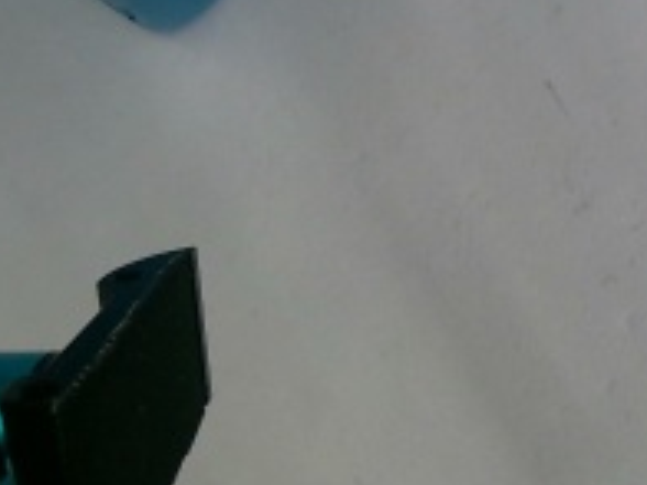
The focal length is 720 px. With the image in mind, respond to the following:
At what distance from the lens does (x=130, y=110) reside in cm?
26.3

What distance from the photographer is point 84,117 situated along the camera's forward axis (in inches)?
10.43

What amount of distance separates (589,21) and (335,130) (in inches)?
3.86

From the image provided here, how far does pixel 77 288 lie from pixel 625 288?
0.196 metres

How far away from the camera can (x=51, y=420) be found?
67 millimetres

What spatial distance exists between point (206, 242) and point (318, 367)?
0.197 feet

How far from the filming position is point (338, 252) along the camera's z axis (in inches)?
10.08

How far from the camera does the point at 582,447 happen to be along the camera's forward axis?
0.816 ft

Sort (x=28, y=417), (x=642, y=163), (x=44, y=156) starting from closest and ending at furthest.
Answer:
(x=28, y=417), (x=642, y=163), (x=44, y=156)

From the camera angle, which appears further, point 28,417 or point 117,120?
point 117,120

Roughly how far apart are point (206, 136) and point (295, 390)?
96mm

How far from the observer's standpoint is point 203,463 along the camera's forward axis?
0.858 feet

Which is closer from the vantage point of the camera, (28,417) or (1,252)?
(28,417)

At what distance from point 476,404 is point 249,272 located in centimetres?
9.4

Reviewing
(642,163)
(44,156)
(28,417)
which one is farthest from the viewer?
(44,156)

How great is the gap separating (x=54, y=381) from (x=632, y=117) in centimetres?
22.8

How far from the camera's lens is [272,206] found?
0.258 m

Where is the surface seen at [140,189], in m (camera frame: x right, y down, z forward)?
(-0.064, -0.019, 0.263)

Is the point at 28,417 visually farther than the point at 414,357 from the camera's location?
No

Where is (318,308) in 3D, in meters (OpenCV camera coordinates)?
(-0.001, 0.024, 0.257)

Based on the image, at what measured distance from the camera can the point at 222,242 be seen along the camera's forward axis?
0.854 feet

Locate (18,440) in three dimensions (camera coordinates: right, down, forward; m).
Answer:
(-0.028, 0.018, 0.068)

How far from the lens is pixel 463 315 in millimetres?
252
